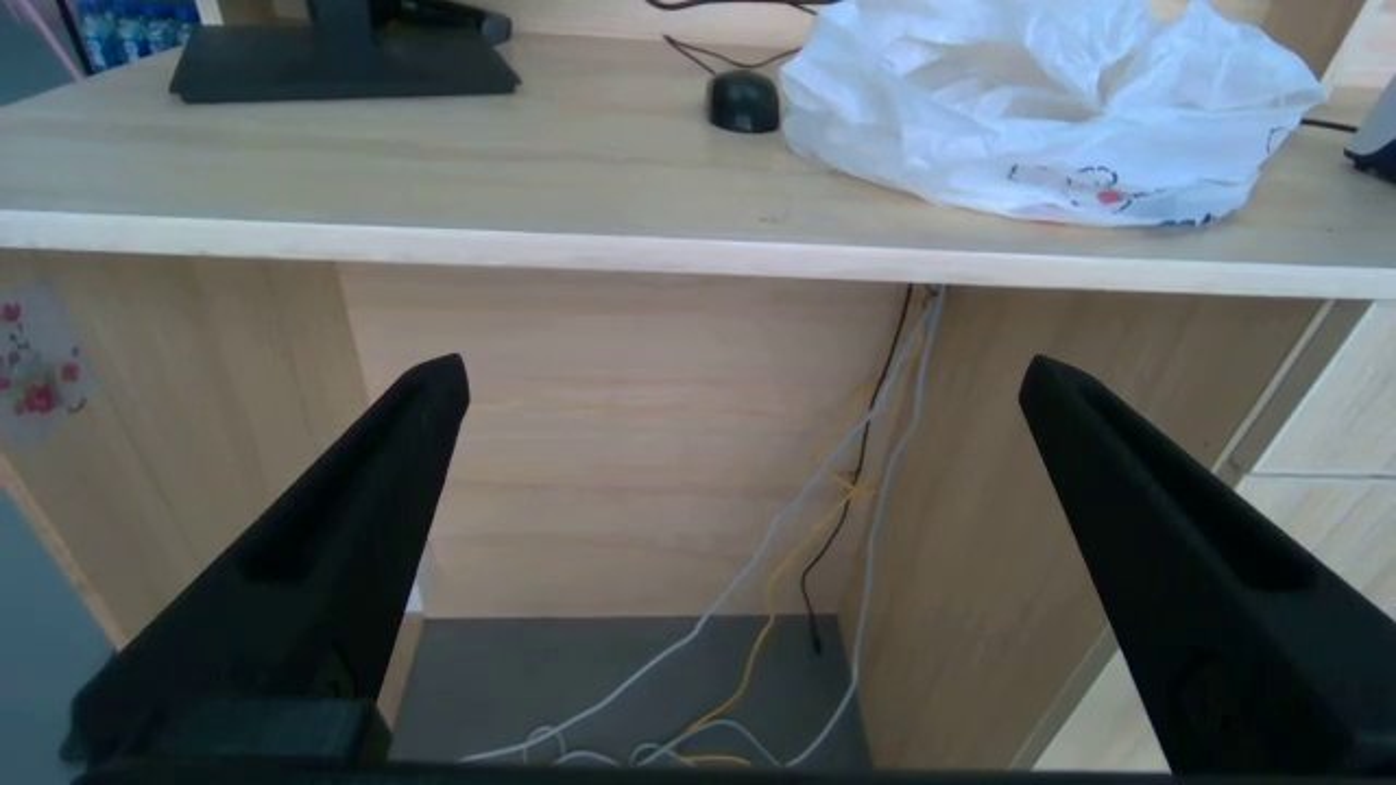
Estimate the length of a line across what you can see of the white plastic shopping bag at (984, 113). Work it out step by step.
Physical span: about 32.2 cm
Endpoints: (788, 113), (1303, 113)
Span in the image = 1303 - 788 = 515 px
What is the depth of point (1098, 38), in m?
0.479
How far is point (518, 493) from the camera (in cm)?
110.3
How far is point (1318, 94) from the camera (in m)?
0.442
